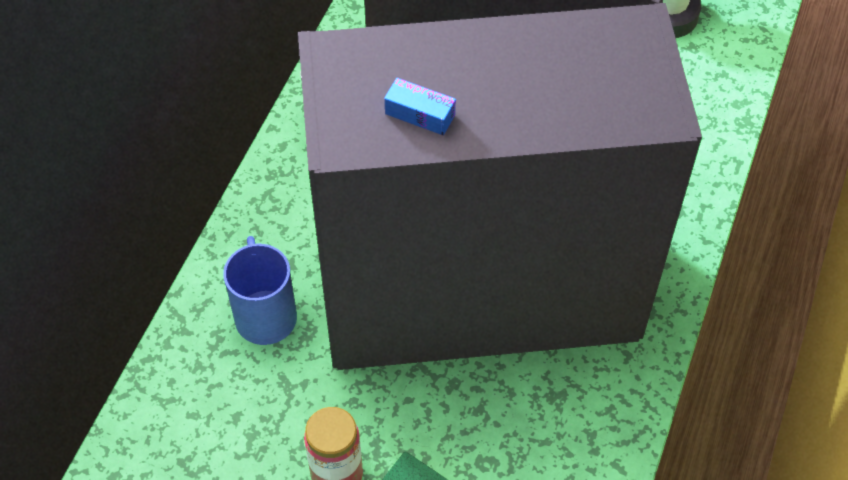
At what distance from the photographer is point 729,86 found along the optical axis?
191.2cm

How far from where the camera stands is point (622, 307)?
63.23 inches

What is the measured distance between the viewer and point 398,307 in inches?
60.94

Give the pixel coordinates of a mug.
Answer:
(258, 281)

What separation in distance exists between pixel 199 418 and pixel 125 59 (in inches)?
19.32

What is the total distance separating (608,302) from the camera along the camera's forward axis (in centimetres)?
159.2

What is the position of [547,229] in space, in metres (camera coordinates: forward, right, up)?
(1.440, 0.134, 0.011)

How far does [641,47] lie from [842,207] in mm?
1284

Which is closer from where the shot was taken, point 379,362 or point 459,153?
point 459,153

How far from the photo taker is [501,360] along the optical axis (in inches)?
65.83

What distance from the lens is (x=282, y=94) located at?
6.243 feet

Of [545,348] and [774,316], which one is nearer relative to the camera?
[545,348]

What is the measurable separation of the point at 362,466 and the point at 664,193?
487 mm

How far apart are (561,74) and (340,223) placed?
27.7cm

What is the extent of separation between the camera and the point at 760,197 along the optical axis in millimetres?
2652

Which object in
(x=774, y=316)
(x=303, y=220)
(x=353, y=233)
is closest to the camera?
(x=353, y=233)

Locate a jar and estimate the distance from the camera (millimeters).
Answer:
(333, 445), 1472 millimeters

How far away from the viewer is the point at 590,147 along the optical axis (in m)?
1.324

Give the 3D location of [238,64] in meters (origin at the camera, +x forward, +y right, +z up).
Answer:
(2.147, -0.300, 0.284)
